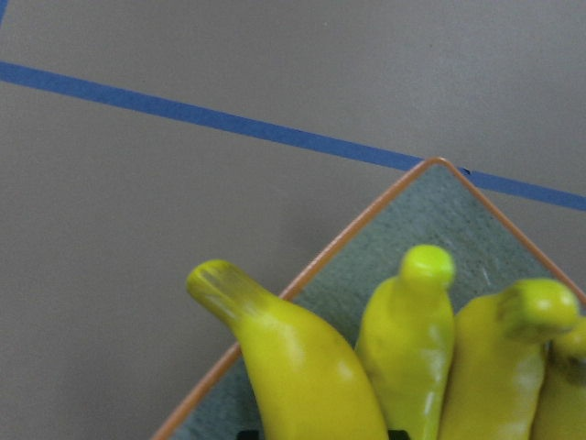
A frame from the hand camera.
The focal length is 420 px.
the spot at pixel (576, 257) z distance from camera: 27 cm
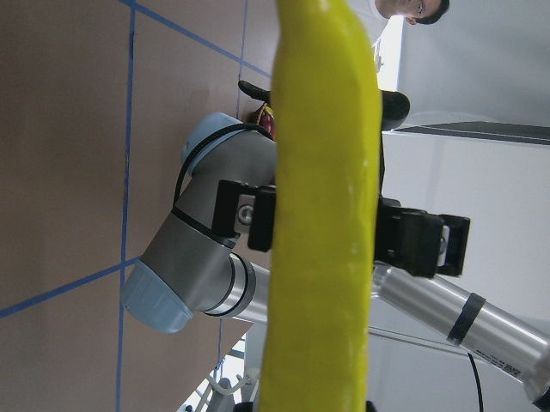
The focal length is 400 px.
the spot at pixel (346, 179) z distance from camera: 13 cm
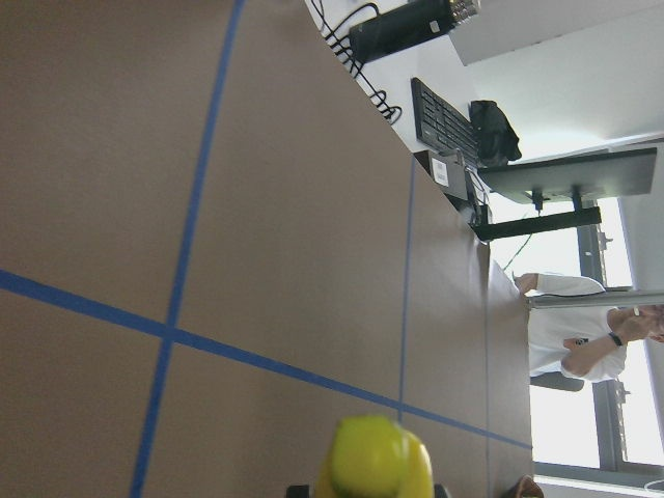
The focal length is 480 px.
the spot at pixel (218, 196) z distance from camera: 41 cm
